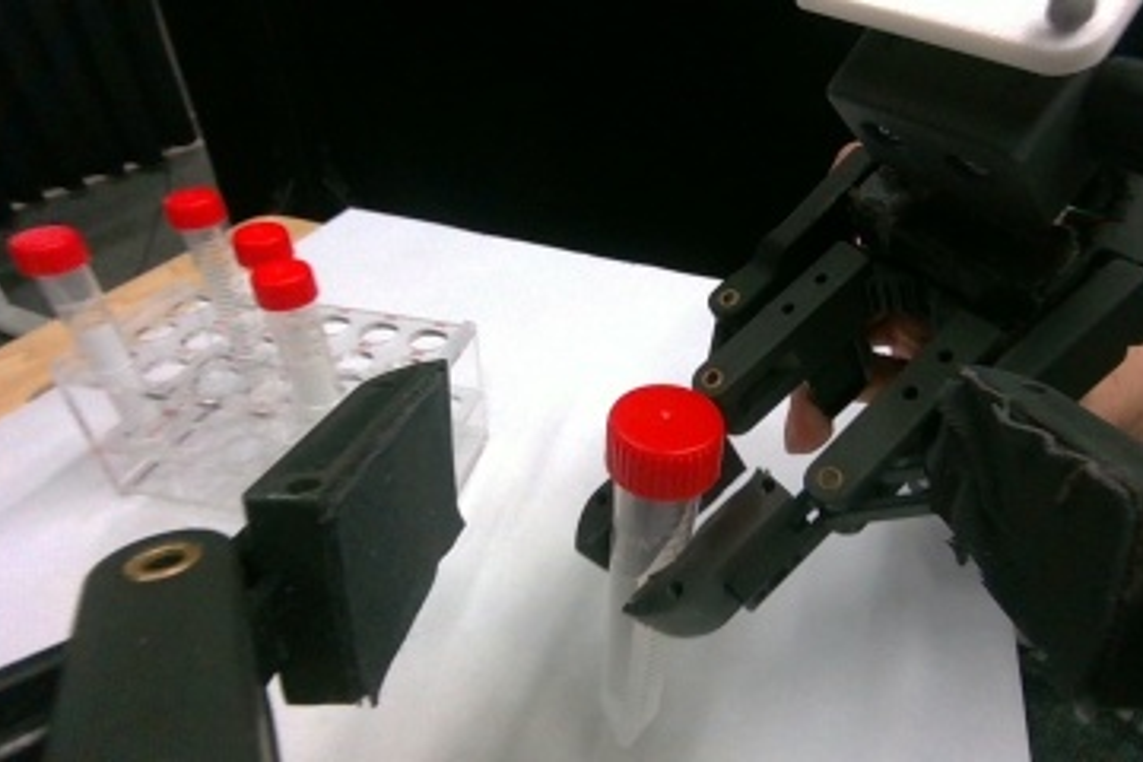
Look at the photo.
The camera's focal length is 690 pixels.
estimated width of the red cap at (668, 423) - 2.0 centimeters
